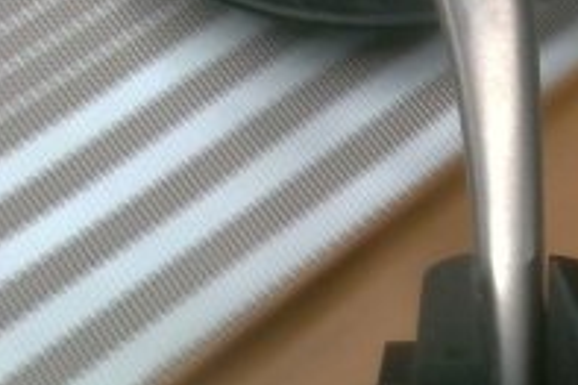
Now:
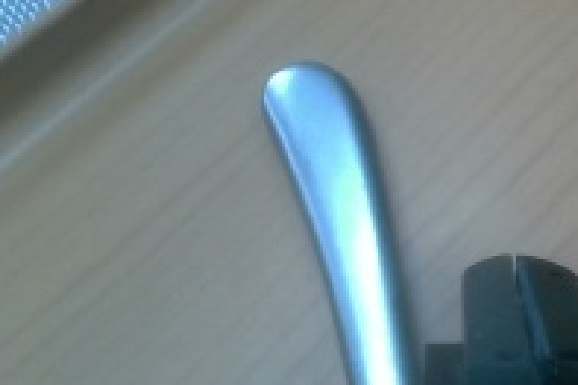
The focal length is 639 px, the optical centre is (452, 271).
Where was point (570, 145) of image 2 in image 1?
out of view
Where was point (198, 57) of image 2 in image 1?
hidden
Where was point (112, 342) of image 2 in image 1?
out of view
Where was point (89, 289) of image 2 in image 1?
out of view
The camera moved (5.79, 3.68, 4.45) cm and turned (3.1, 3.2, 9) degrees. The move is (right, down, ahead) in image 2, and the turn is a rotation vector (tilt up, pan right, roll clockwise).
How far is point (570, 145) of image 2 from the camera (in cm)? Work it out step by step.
Match in image 1: out of view, so can't triangulate
Depth ≈ 12.7 cm
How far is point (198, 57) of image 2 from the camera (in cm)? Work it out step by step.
Match in image 1: hidden, so can't triangulate
Depth ≈ 12.9 cm
